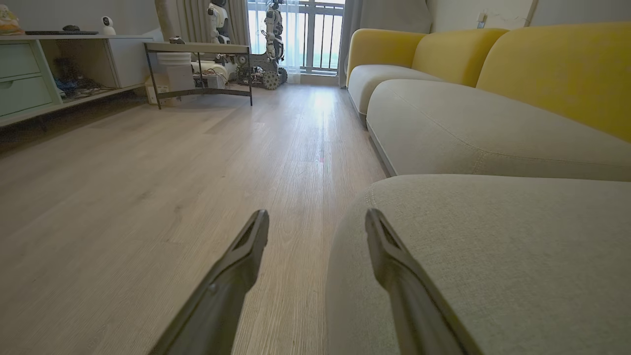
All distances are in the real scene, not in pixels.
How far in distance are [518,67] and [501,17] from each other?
92.5cm

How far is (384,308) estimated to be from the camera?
0.20m

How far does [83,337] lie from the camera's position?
0.45 metres

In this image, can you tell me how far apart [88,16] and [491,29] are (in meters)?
2.82

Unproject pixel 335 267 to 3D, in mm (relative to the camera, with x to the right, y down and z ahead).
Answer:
(29, 122, 327)

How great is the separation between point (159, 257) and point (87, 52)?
6.095ft

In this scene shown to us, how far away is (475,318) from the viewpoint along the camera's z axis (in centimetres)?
15.7

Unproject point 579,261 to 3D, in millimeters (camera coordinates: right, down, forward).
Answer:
(211, 67, 184)

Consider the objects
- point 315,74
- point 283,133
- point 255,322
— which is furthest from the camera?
point 315,74

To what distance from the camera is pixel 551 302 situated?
0.16 metres

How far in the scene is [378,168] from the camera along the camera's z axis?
1165 mm

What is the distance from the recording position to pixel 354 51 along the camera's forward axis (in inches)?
100.47

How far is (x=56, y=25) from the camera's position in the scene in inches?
61.35

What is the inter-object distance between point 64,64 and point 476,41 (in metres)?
2.73

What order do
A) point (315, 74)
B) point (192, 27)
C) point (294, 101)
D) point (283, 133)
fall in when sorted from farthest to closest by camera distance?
point (315, 74) → point (192, 27) → point (294, 101) → point (283, 133)

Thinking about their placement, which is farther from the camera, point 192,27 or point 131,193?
point 192,27

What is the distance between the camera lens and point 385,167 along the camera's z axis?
1.18 meters

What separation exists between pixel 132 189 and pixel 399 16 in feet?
10.89

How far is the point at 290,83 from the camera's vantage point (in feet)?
11.29

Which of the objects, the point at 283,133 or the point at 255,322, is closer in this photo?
the point at 255,322

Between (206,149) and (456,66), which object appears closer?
(206,149)

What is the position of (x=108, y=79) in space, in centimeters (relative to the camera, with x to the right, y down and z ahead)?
(-146.4, -68.8, 169.8)

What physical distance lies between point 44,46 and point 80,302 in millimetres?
1995
